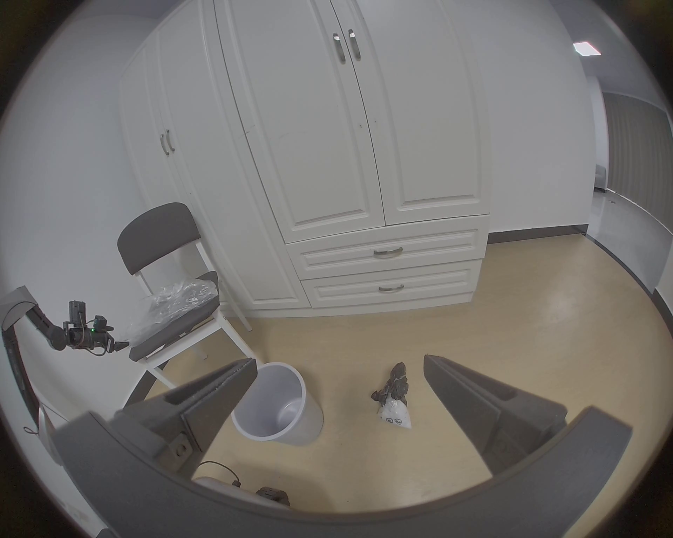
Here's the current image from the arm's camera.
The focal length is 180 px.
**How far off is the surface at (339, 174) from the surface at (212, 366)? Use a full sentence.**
distance from the surface at (212, 366) to the surface at (339, 174) is roughly 110.6 cm

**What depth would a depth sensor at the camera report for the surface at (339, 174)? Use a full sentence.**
Along the camera's viewing axis, the surface at (339, 174) is 54.8 cm out.

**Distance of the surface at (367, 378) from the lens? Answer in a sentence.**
The camera's distance to the surface at (367, 378) comes out to 61.9 cm.

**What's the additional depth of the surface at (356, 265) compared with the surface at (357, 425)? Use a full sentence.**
Along the optical axis, the surface at (356, 265) is offset behind the surface at (357, 425) by 24.7 cm.

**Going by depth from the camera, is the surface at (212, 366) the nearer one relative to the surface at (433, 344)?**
No.

